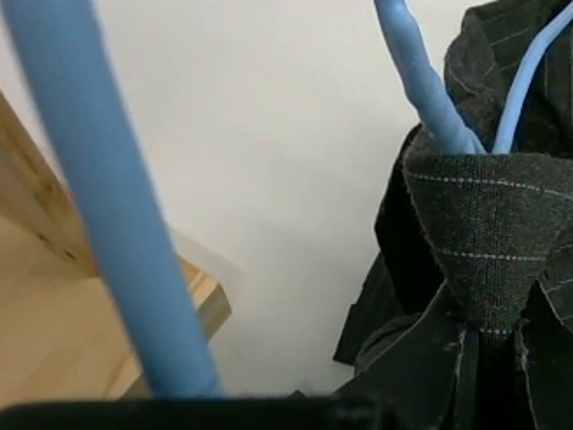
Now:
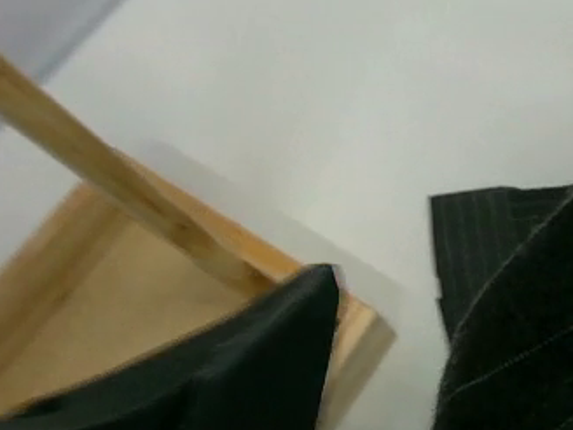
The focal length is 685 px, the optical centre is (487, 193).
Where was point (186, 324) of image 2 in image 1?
[14, 292]
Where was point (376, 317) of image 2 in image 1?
[218, 286]
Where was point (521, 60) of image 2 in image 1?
[360, 90]
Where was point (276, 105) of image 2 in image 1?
[126, 101]
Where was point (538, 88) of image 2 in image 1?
[373, 115]
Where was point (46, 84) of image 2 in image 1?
out of view
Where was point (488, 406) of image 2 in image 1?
moved
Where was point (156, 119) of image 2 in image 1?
out of view
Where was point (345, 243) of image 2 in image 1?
[186, 229]
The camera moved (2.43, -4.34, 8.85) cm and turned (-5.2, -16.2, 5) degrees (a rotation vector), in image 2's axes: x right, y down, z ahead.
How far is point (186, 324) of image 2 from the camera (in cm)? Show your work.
Match in image 1: (14, 292)
Lens distortion: too large to triangulate
Depth by eye ≈ 45.6 cm
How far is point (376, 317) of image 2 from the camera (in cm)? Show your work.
Match in image 1: (218, 286)
Lens distortion: small
Without the rotation = (218, 286) rotated by (5.2, 16.2, -5) degrees = (431, 232)
Parallax in y = 232 - 317 = -85 px
Pixels from centre = 232 - 193 = 39 px
Depth = (focal length * move down - pixels from centre * move ahead) / parallax = (685 * (-4.34) - 39 * 8.85) / (-85) = (-2972.9 - 345.15) / (-85) = -3318.05 / (-85) = 39.0 cm
